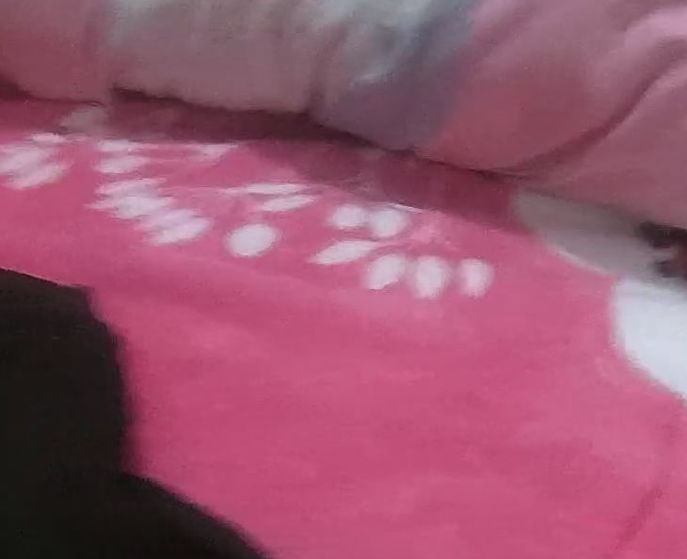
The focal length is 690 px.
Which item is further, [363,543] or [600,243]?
[600,243]

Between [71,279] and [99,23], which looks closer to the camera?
[71,279]

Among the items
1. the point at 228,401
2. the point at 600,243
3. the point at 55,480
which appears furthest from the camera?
the point at 600,243

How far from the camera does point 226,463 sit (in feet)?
0.601

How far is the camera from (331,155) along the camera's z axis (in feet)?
0.965

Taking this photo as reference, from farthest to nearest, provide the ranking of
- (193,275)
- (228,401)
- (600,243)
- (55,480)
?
(600,243) → (193,275) → (228,401) → (55,480)

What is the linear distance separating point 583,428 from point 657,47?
133 mm

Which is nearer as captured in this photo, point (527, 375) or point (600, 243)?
point (527, 375)

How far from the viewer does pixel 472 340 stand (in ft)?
0.755

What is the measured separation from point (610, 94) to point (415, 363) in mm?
119

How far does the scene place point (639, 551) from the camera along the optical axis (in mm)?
176

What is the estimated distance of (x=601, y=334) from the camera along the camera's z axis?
0.793 feet

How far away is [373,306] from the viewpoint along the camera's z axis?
0.236m

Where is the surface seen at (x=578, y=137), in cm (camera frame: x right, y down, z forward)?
(8.6, -5.5, 25.1)

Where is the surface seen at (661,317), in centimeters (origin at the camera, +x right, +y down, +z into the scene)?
(12.3, 1.1, 25.5)

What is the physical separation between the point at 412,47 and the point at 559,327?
111 millimetres

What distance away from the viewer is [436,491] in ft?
0.603

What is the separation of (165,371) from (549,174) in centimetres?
16.3

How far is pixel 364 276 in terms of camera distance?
0.247 metres

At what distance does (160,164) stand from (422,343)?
5.27 inches

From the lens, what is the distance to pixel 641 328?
0.248 metres

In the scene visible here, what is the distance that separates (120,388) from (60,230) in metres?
0.087

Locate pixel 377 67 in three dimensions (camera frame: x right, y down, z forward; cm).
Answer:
(1.3, -7.8, 25.0)
